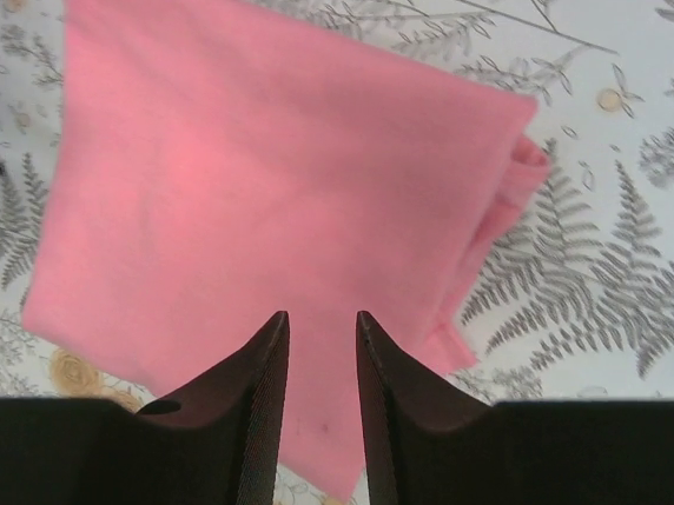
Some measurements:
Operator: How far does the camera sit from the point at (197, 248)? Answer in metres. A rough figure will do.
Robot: Approx. 0.23 m.
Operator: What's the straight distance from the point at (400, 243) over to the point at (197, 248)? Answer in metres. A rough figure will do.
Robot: Approx. 0.10 m.
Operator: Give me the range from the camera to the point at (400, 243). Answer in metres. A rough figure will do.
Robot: Approx. 0.20 m.
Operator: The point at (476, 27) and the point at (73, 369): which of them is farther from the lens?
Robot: The point at (73, 369).
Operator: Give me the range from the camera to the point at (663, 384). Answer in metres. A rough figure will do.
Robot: Approx. 0.21 m.
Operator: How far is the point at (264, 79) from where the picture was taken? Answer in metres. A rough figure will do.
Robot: Approx. 0.20 m.
